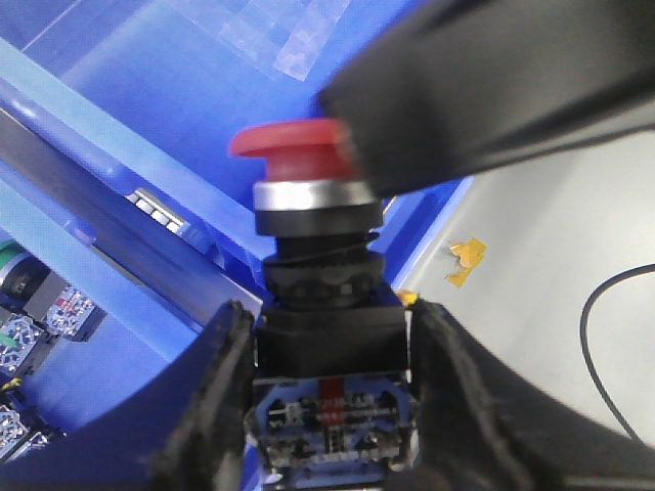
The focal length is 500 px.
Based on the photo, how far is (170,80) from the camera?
0.411m

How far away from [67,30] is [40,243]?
27.3cm

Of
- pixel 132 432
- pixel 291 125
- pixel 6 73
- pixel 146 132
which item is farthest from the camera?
pixel 146 132

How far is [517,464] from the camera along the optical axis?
6.8 cm

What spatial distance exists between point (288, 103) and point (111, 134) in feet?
0.717

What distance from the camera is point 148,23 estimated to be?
422mm

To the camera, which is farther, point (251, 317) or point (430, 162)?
point (251, 317)

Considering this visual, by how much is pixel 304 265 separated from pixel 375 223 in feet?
0.062

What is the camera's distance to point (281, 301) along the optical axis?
0.116m

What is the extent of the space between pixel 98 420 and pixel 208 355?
0.075 ft

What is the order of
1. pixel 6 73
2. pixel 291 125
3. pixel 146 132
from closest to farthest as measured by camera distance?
pixel 291 125, pixel 6 73, pixel 146 132

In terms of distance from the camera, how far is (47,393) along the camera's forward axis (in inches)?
13.20

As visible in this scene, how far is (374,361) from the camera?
112 millimetres

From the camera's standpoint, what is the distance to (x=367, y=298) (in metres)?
0.116

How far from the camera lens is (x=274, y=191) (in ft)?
0.363

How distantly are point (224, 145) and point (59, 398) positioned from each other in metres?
0.212

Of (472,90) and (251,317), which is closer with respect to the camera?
(472,90)

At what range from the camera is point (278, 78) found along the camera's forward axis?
1.406 feet

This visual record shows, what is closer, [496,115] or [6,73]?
[496,115]

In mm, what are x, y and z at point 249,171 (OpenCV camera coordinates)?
(-63, -41, 398)

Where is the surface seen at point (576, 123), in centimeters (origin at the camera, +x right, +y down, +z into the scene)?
(3.7, -1.5, 7.4)

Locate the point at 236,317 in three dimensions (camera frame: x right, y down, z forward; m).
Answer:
(-0.020, 0.021, 0.110)
